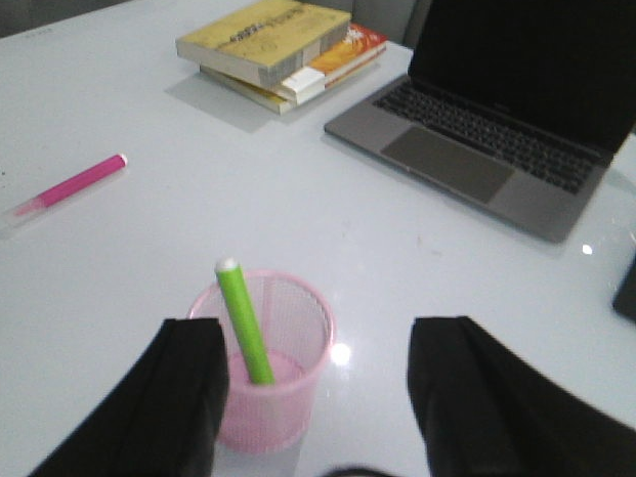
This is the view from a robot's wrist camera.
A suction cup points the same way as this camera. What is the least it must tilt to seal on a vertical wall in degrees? 46°
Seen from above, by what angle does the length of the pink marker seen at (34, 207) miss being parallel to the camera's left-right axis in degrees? 50°
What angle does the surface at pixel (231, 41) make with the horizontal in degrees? 5°
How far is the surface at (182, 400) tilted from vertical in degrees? 64°
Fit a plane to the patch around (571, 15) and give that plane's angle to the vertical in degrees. 8°
